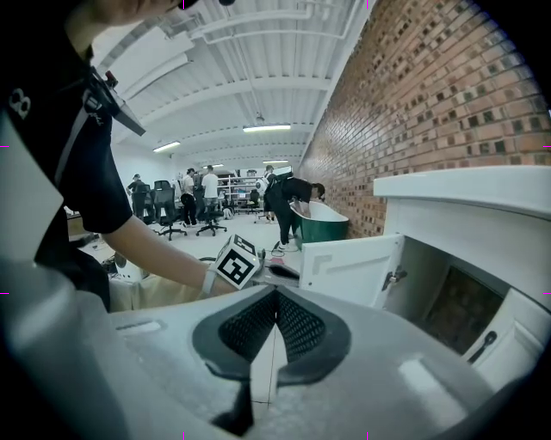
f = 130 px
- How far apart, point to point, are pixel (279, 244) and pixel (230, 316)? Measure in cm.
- Approx. 215.5 cm.
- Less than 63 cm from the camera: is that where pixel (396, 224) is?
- Yes.
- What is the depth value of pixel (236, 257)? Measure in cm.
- Approx. 21.5 cm.
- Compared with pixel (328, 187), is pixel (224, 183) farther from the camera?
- Yes.
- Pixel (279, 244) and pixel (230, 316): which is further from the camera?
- Pixel (279, 244).
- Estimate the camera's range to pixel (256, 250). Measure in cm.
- Approx. 26.7 cm.
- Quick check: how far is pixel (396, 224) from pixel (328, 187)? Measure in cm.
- Approx. 206.2 cm.
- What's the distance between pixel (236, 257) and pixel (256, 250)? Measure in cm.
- Approx. 6.0 cm.
